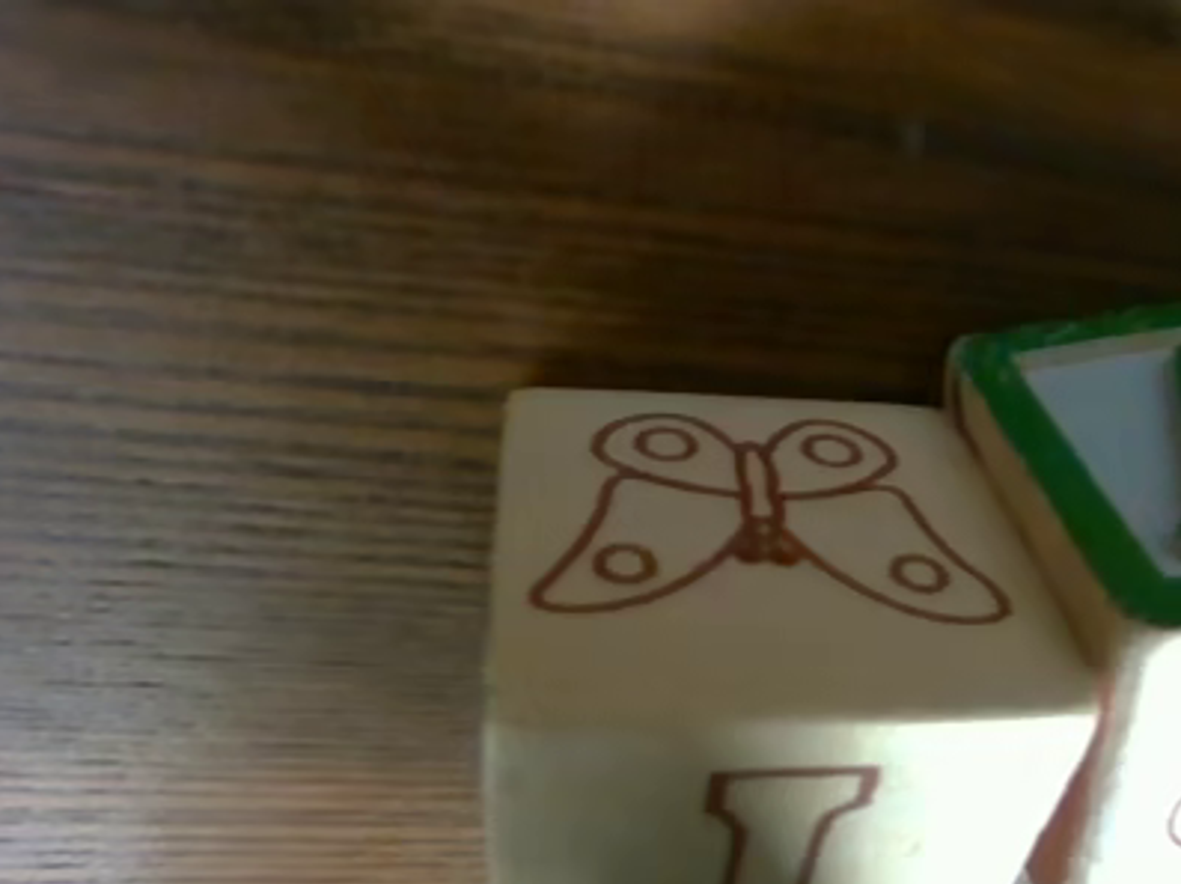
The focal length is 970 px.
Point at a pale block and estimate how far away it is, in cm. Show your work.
Pixel: (789, 709)
Opposite edges: (489, 702), (1096, 702)
Span in pixels = 1096 - 489 = 607 px
Real span: about 2.9 cm
Depth = focal length * real span / span in pixels = 970 * 2.9 / 607 = 4.6 cm
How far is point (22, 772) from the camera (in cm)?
8.4
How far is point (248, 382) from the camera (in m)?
0.06
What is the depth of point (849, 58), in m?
0.06
